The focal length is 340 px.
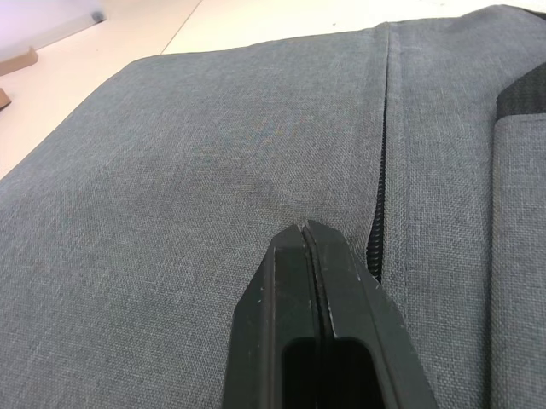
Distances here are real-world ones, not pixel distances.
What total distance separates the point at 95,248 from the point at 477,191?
121 mm

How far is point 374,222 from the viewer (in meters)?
0.093

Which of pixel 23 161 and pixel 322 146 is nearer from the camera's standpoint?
pixel 322 146

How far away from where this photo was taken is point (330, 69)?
0.161 m

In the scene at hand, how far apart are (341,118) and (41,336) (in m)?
0.122

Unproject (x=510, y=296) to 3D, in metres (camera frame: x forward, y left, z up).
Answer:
(0.072, -0.052, -0.020)

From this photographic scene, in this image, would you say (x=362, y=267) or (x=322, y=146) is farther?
(x=322, y=146)

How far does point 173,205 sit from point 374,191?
2.64 inches

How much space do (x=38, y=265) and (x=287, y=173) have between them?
9.1 cm

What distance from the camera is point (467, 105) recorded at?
119 millimetres

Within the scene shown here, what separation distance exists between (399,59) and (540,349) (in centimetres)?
13.2

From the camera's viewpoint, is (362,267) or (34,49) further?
(34,49)

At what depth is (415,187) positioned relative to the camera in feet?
0.318

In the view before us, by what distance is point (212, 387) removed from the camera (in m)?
0.077

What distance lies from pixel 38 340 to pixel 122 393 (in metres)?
0.035

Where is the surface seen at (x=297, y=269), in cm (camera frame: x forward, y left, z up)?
(6.9, -0.5, -1.4)

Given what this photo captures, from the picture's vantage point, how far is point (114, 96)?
0.196m

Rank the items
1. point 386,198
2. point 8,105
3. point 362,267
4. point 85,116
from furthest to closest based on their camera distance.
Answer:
point 8,105, point 85,116, point 386,198, point 362,267

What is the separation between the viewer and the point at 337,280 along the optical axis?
6.6cm

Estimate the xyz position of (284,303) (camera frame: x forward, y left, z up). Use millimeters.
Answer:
(61, -2, -18)

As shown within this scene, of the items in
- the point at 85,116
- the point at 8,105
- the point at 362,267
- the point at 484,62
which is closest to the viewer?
the point at 362,267

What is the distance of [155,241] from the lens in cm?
10.8

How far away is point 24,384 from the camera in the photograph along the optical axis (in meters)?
0.090
